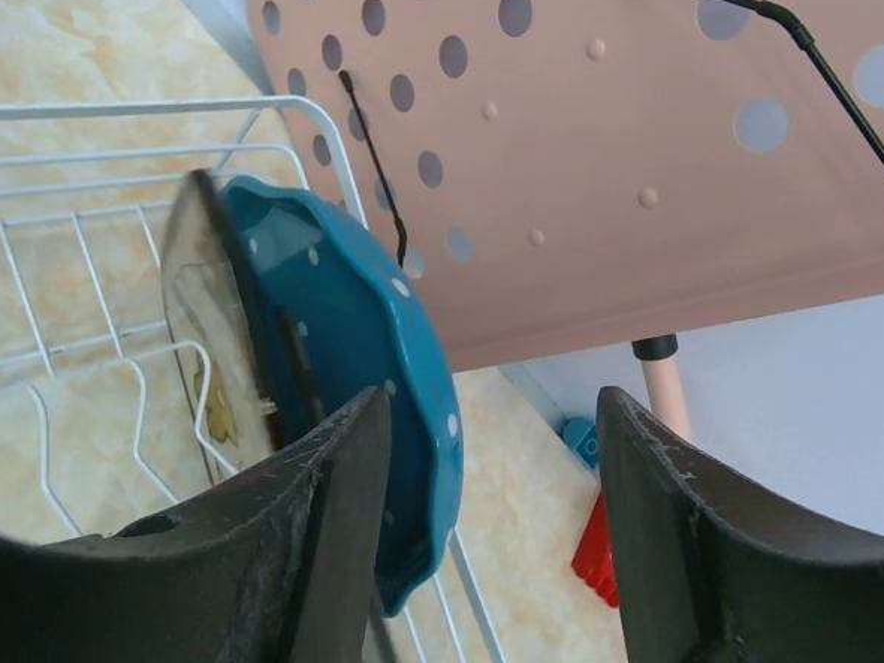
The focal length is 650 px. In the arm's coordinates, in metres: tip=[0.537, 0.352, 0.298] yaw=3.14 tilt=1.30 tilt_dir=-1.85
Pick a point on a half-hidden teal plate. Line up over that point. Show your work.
Half-hidden teal plate: at (358, 304)
Going straight down, the gripper lands at: (139, 464)
Offset right in the picture ≈ 0.013 m
Offset up in the picture ≈ 0.046 m
Picture right, in the arm's axes = (cos(yaw), sin(yaw)) = (cos(3.14), sin(3.14)) = (-1.000, 0.002)
Picture up, in the arm's axes = (-sin(yaw), cos(yaw)) = (-0.002, -1.000)
Move = offset right × picture right + offset up × picture up = 0.013 × (-1.000, 0.002) + 0.046 × (-0.002, -1.000) = (-0.013, -0.046) m
Target = tip + move = (0.537, 0.352) + (-0.013, -0.046) = (0.524, 0.306) m
Length of the move = √((-0.013)² + (-0.046)²) = 0.048 m
Lined up already (within 0.02 m)? 0.048 ≥ 0.02, so no
